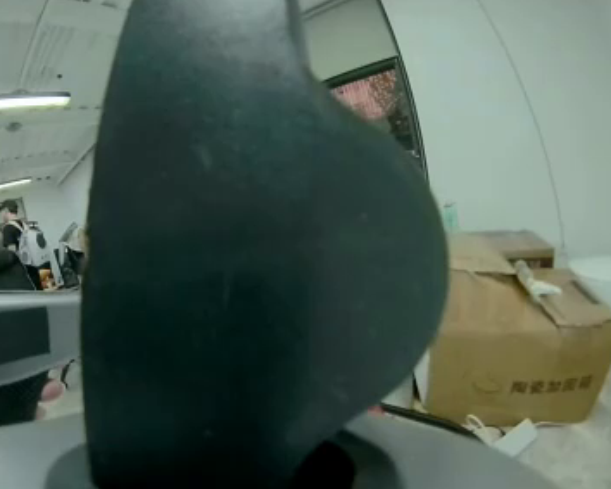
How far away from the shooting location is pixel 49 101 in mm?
1602

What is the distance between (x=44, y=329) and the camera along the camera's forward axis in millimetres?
61

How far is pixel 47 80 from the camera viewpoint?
163.2 cm

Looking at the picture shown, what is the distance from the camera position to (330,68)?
2076 millimetres

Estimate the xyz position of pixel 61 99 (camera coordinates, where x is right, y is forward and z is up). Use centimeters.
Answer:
(-236.8, 170.9, 158.0)

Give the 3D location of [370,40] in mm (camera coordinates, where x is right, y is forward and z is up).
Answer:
(606, 1878, 1632)

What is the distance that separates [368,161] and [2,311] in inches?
4.81

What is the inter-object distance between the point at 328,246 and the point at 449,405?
4.083ft

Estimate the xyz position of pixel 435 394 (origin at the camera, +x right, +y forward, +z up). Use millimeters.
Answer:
(563, 975, -595)

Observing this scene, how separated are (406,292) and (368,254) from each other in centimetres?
1.4

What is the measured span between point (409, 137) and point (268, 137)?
2.348 m

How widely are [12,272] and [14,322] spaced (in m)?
2.406

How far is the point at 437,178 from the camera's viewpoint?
1.849m

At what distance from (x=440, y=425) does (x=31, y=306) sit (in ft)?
4.341

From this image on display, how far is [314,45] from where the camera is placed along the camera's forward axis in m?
2.056

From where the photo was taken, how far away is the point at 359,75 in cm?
201.6

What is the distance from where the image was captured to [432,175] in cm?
186.0

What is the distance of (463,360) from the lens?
891 millimetres
